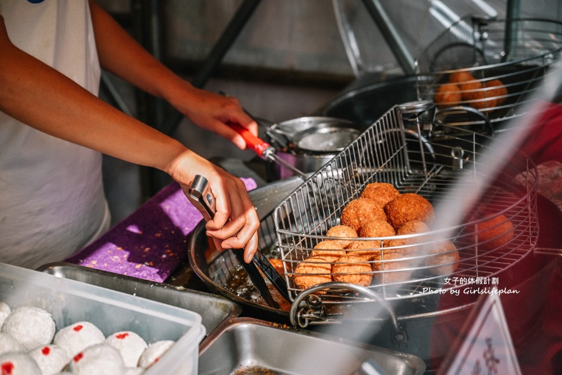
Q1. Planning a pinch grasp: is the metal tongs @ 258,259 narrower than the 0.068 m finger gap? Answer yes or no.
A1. yes

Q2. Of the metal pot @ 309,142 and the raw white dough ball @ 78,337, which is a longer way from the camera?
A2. the metal pot

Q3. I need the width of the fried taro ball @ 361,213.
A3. 0.059 m

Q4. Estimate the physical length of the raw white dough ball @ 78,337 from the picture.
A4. 0.055 m

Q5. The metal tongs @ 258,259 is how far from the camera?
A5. 0.905 m

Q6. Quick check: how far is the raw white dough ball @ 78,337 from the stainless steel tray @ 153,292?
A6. 0.150 m

